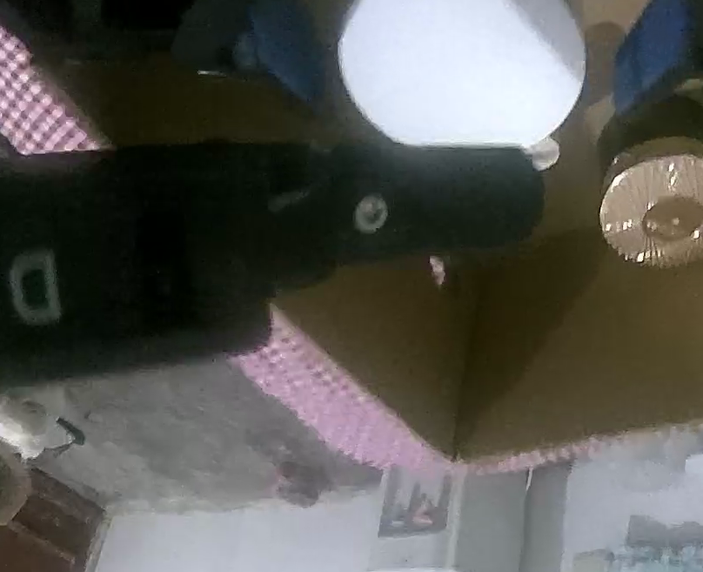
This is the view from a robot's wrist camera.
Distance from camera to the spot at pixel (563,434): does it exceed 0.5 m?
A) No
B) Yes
A)
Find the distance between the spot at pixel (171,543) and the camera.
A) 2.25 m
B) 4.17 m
A)
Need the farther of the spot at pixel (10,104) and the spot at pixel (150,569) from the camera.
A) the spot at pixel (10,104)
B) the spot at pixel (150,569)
B)
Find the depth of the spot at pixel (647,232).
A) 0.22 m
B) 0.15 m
A)
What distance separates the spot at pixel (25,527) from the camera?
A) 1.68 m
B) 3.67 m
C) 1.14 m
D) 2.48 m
D)
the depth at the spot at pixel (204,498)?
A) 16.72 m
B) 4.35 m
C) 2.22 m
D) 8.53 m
C)
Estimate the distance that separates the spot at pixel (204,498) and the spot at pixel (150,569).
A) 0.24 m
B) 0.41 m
B)
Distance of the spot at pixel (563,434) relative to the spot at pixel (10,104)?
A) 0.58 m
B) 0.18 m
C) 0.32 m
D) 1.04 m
C)
